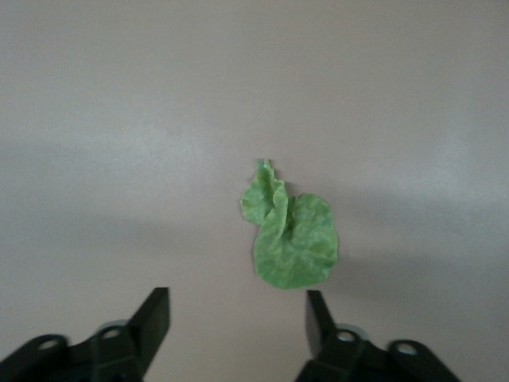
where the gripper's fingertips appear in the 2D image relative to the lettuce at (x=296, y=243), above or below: below
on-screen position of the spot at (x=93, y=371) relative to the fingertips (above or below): below
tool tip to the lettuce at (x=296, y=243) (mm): 177
